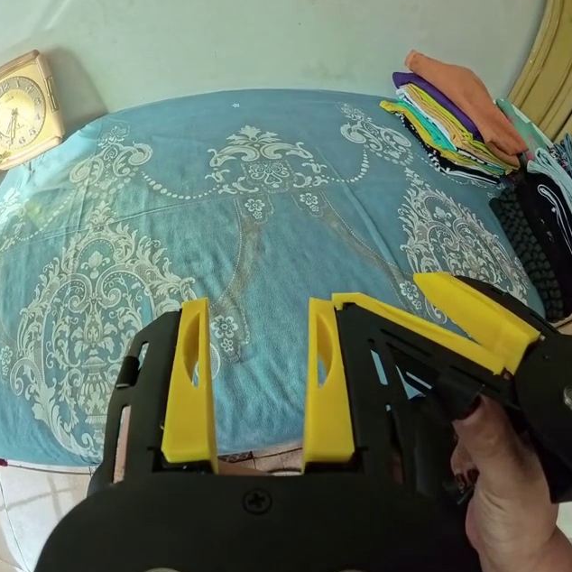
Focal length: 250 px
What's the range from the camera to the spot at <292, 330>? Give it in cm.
43.8
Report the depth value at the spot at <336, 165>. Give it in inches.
26.4
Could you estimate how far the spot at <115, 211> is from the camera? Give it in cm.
52.0
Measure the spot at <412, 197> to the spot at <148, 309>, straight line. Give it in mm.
718
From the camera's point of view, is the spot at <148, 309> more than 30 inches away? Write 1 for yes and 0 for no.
0
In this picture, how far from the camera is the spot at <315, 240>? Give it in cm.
53.8
